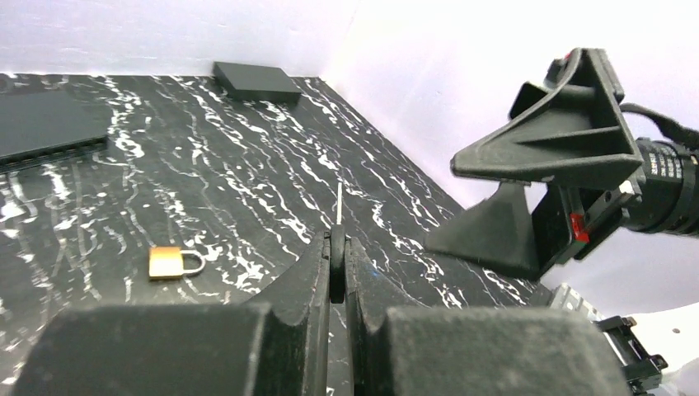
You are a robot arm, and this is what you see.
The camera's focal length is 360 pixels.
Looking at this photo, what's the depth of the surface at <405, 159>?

Approx. 81.1 centimetres.

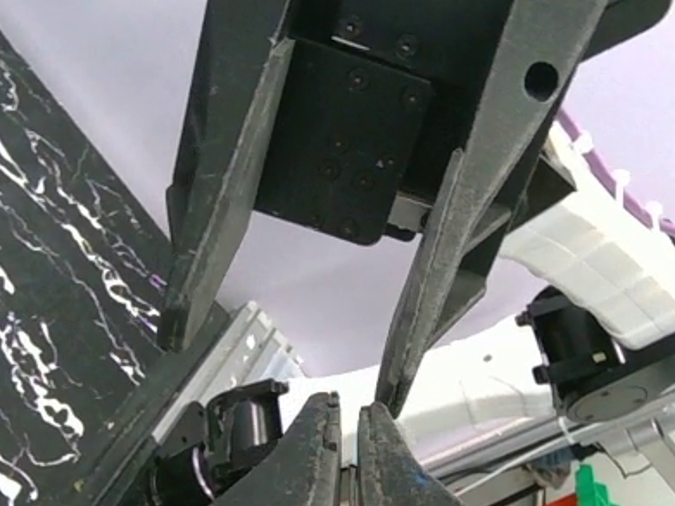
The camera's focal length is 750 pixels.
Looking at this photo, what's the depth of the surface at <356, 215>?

Approx. 21.4 centimetres.

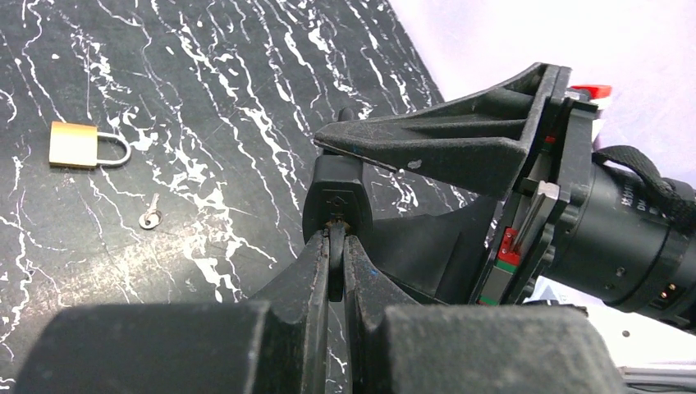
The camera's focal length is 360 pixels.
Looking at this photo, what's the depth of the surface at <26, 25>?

Approx. 30.8 centimetres.

